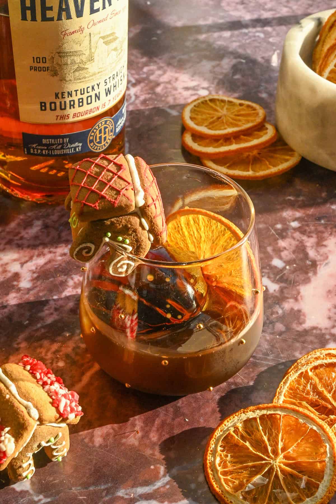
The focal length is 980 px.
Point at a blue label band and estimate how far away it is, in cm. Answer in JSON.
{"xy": [76, 139], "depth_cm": 60.2}
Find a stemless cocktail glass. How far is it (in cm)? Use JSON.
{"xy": [180, 292], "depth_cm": 48.6}
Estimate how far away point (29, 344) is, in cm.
54.7
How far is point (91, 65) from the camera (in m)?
0.568
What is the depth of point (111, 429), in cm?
50.5
